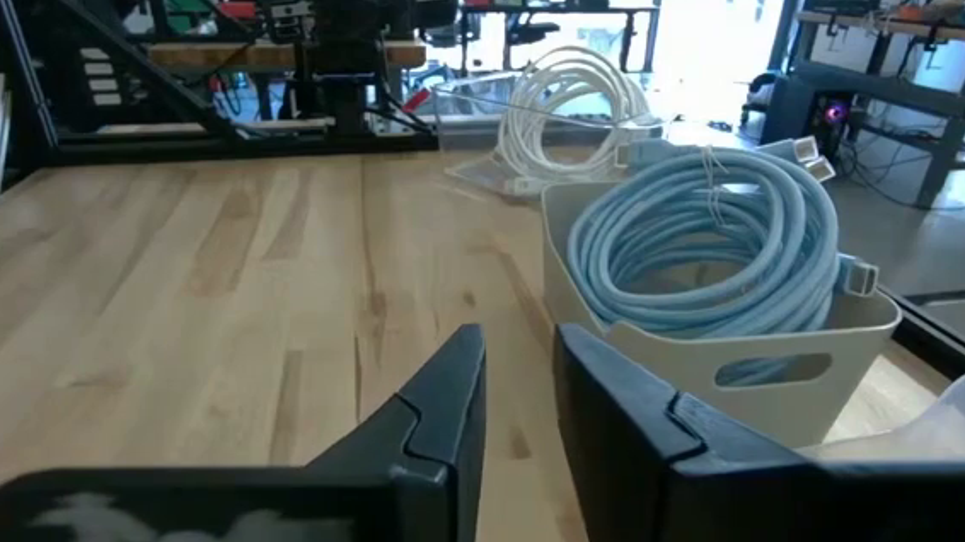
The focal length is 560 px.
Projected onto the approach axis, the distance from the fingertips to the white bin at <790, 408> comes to 12.8cm.
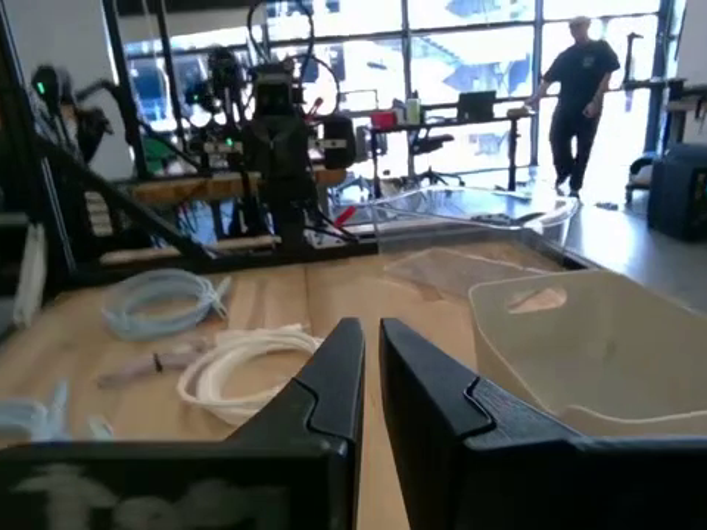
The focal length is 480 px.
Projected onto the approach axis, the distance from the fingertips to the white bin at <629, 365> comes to 24.8cm.
